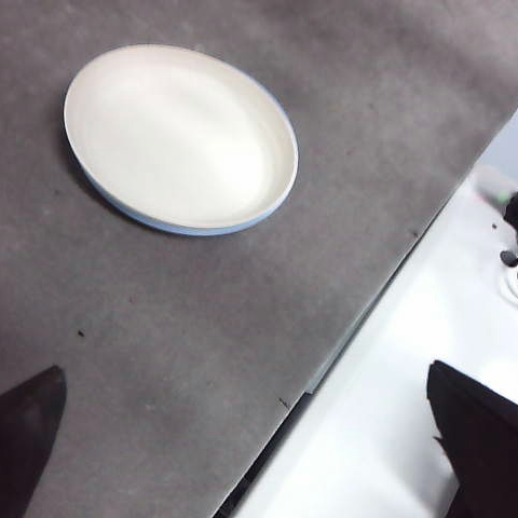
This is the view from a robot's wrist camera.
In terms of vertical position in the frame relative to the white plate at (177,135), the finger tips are further down.
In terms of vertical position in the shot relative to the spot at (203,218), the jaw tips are further down.
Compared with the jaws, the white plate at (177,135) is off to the left.
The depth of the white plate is 45.2 cm.
